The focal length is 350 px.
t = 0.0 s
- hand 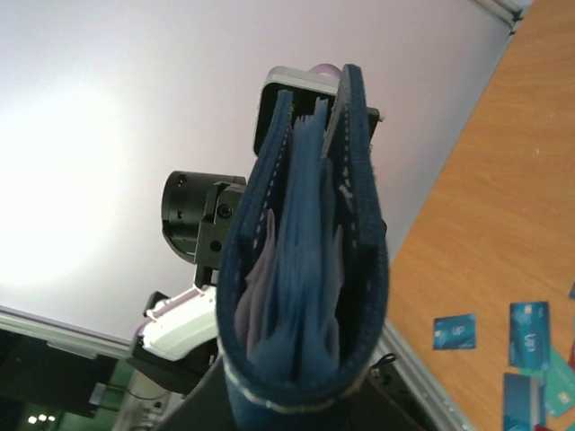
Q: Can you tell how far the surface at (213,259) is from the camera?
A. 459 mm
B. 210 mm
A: B
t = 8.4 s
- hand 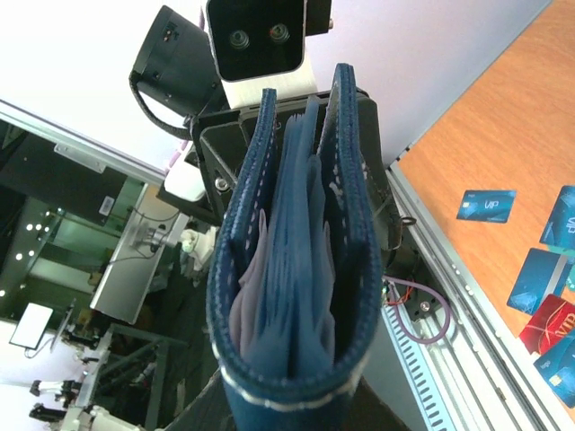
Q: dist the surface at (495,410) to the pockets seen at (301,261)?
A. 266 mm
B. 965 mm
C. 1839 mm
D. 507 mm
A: D
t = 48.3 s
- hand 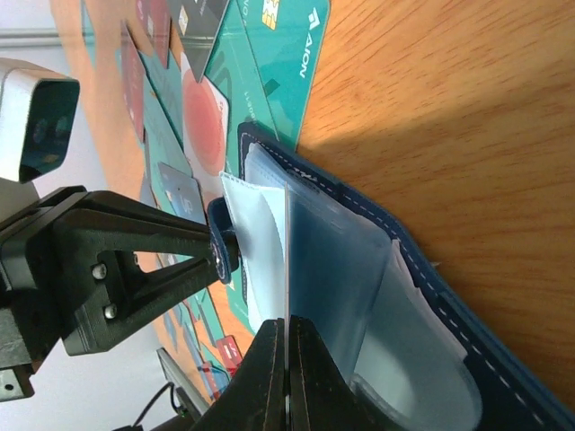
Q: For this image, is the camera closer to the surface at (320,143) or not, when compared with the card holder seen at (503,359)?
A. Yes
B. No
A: B
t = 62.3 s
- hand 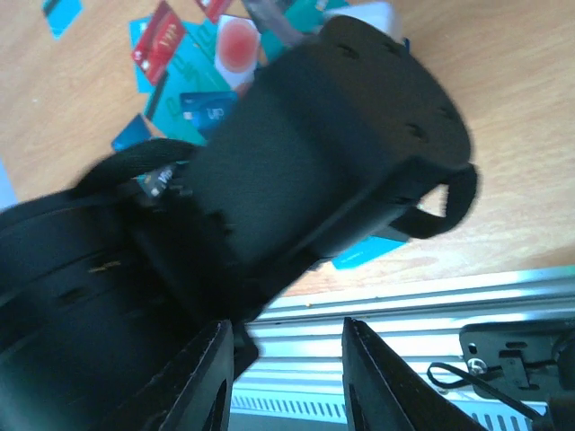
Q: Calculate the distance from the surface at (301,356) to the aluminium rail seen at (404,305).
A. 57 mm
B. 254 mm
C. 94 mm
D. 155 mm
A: D
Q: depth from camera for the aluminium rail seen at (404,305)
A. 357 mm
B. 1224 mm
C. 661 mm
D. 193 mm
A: A
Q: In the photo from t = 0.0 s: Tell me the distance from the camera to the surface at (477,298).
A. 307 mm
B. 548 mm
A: B
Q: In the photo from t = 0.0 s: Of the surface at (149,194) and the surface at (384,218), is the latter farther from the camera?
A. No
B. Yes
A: B
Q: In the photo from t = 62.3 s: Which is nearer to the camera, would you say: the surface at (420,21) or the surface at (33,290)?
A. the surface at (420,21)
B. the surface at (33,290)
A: B
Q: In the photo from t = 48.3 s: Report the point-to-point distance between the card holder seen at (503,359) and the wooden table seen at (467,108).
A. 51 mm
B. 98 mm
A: A
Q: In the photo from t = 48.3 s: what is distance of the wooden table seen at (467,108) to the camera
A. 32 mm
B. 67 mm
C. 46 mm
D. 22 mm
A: B
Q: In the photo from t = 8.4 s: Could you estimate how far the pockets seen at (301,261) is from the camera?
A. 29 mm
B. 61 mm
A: B
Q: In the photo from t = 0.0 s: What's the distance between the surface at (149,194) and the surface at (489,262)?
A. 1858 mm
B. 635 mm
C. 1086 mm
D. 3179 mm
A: B
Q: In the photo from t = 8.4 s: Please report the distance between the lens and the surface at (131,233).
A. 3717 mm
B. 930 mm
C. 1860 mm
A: B
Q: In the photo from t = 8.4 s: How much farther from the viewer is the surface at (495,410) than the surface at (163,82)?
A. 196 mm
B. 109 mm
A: A
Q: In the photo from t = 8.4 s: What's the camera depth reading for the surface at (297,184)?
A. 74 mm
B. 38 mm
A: A
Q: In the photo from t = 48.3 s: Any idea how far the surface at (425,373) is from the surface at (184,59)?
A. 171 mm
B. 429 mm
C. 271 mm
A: A
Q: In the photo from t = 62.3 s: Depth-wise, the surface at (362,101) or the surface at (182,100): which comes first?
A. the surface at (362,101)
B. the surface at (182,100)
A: A
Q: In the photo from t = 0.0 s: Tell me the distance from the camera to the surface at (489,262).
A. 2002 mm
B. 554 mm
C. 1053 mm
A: B
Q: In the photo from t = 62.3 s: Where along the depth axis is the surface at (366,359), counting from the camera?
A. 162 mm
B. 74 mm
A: B
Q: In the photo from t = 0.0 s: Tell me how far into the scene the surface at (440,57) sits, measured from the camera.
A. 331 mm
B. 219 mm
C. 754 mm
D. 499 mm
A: C
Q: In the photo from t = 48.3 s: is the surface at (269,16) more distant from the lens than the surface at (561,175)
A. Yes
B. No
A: A
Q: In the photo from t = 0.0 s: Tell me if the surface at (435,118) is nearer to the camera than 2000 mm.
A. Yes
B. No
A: A
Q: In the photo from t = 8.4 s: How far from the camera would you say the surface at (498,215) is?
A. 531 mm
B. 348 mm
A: A
